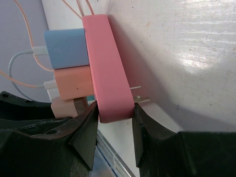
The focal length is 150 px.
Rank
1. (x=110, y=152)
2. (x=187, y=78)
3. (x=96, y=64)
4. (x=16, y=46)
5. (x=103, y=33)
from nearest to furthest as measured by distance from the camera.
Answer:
(x=187, y=78) → (x=96, y=64) → (x=103, y=33) → (x=110, y=152) → (x=16, y=46)

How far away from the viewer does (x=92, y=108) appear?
4.86 inches

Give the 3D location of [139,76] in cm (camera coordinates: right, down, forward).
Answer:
(2.0, -1.3, 16.4)

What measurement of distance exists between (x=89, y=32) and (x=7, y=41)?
22.46 inches

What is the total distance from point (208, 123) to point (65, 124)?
3.98 inches

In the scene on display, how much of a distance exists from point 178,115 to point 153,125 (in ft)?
0.180

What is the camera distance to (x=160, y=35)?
0.123 m

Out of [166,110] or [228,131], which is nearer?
[228,131]

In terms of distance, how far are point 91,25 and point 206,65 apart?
0.131 m

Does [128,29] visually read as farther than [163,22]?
Yes

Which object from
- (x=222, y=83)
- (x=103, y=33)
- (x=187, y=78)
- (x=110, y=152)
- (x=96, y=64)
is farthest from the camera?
(x=110, y=152)

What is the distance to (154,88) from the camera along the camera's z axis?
0.148 meters

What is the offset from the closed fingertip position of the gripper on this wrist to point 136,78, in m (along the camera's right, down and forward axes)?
(0.023, -0.030, 0.021)

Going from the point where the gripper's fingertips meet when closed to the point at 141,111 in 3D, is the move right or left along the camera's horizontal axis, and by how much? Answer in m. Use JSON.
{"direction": "right", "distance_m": 0.022}

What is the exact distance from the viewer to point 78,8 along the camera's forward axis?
263mm

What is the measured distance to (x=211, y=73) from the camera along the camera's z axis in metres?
0.095

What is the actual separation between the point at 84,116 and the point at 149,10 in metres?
0.103

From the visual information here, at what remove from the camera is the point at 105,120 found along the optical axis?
0.424ft

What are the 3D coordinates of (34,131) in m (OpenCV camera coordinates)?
(-0.116, 0.059, 0.193)

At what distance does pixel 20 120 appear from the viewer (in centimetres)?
22.3

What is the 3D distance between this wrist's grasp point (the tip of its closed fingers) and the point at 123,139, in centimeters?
12.7

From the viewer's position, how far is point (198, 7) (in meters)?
0.090

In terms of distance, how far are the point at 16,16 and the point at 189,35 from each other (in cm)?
66.9

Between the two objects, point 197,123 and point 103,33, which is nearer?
point 197,123

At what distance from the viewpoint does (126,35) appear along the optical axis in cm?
16.3

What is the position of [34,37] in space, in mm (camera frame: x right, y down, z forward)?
(-358, -207, 594)

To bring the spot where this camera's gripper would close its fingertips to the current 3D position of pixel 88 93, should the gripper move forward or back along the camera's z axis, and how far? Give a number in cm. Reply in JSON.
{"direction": "forward", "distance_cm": 3.1}
